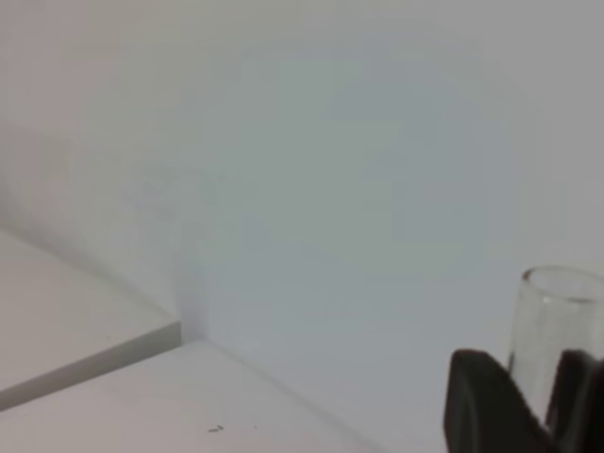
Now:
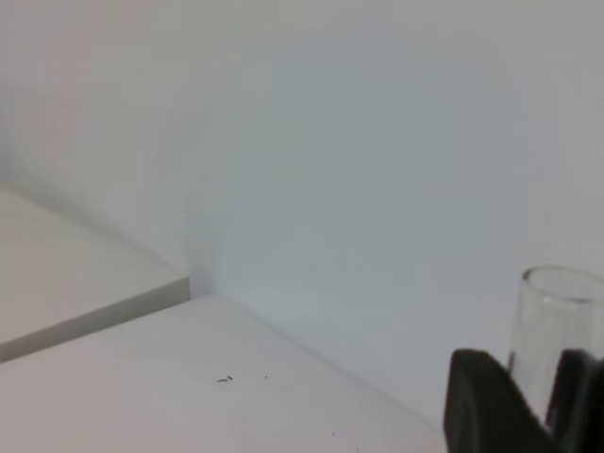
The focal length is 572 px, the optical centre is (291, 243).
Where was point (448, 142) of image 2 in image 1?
[426, 210]
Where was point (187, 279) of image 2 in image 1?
[178, 324]
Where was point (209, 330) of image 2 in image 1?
[200, 377]
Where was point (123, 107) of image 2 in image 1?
[118, 157]
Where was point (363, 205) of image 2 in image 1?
[348, 262]
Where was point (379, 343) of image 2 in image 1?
[365, 394]
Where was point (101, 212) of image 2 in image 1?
[94, 255]
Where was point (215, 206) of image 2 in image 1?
[207, 255]
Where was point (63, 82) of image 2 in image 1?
[60, 131]
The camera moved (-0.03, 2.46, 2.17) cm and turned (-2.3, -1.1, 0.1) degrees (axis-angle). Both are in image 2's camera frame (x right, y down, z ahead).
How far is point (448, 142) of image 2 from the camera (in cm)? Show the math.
Same point in image 1: (426, 210)
Lens distortion: small
With the camera's turn undone = (426, 210) rotated by (2.3, 1.1, -0.1) degrees = (438, 186)
Shift in y = 186 - 142 = 44 px
Pixels from centre = 186 - 243 = -57 px
Depth = (focal length * move down - pixels from centre * move ahead) / shift = (572 * 2.46 - (-57) * 2.17) / 44 = (1407.12 - (-123.69)) / 44 = 1530.81 / 44 = 34.8 cm
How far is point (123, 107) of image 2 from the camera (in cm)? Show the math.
Same point in image 1: (118, 157)
Lens distortion: small
With the camera's turn undone = (118, 157) rotated by (2.3, 1.1, -0.1) degrees = (129, 134)
Shift in y = 134 - 107 = 27 px
Pixels from centre = 134 - 243 = -109 px
Depth = (focal length * move down - pixels from centre * move ahead) / shift = (572 * 2.46 - (-109) * 2.17) / 27 = (1407.12 - (-236.53)) / 27 = 1643.65 / 27 = 60.9 cm
